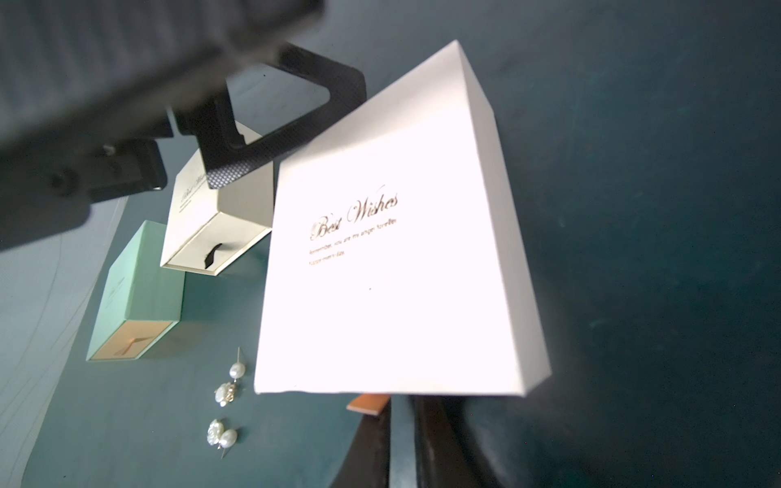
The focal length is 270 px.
Using the mint-green box seen at (139, 310) as the baseline, is the white cardboard jewelry box seen at (400, 307) closer to the camera or farther from it?
Answer:
closer
In comparison with the mint-green box seen at (139, 310), is the white cardboard jewelry box seen at (400, 307) positioned left or right in the photo?
Answer:
right
If the gripper has to get away from the white cardboard jewelry box seen at (400, 307), which way should it move vertically in the image, down or up?
Answer:
down
